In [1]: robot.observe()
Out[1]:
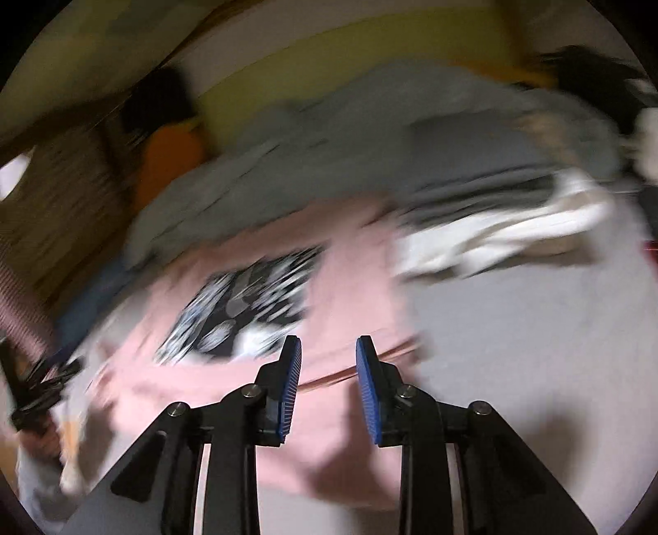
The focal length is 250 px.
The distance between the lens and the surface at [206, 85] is 79.4 centimeters.
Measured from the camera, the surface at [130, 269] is 71.2 centimeters away.
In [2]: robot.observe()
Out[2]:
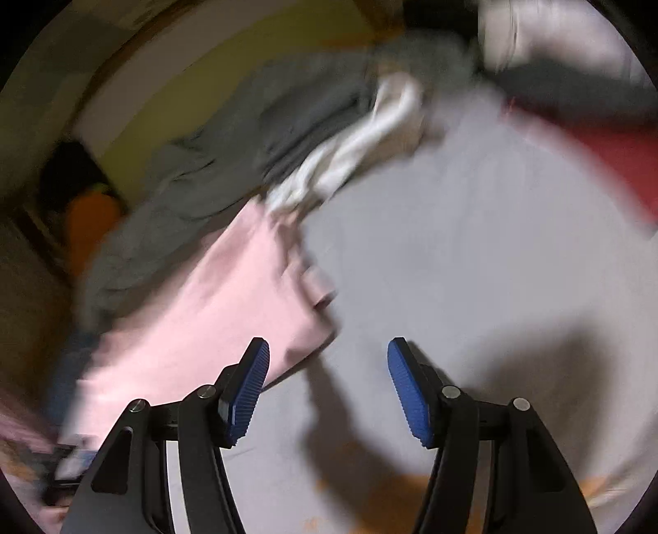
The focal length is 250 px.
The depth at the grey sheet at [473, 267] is 12.0 centimeters.
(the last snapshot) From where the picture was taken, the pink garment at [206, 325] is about 22.3 centimeters away.
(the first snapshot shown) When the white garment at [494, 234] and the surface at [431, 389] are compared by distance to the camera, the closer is the surface at [431, 389].
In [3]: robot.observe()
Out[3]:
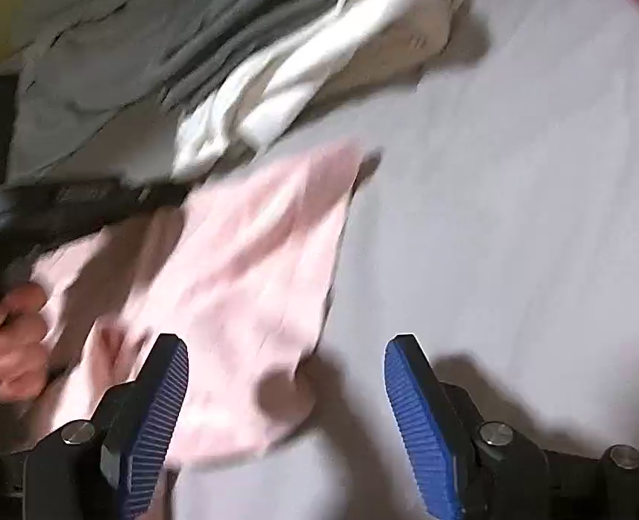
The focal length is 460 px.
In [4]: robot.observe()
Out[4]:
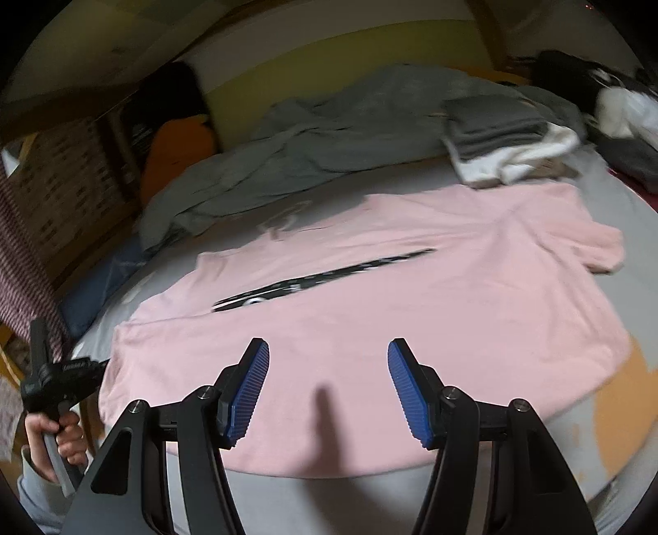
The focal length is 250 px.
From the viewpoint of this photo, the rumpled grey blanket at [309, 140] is 62.2 centimeters away.
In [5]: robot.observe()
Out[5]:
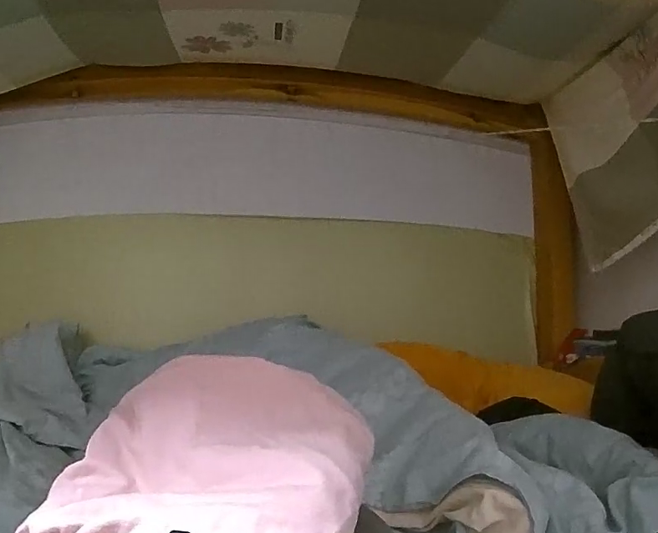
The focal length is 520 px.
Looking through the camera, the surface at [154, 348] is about 100.0 centimeters away.
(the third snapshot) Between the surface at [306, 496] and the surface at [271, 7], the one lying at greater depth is the surface at [271, 7].
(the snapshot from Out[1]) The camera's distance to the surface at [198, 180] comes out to 70.7 centimeters.
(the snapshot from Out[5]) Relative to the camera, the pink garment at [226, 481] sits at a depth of 18.7 centimeters.
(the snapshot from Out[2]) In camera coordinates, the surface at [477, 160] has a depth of 16.2 centimeters.
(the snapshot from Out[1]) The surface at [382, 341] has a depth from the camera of 17.8 centimeters.
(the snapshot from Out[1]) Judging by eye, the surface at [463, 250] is 19.0 centimeters from the camera.
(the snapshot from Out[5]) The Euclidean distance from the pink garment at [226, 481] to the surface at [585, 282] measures 106.0 centimeters.
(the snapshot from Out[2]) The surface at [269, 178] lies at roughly 27.1 centimeters from the camera.
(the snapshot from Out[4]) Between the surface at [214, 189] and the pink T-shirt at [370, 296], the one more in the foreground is the pink T-shirt at [370, 296].
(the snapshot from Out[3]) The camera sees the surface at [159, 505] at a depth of 15.9 centimeters.
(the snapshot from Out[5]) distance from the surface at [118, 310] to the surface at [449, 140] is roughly 85.1 centimeters
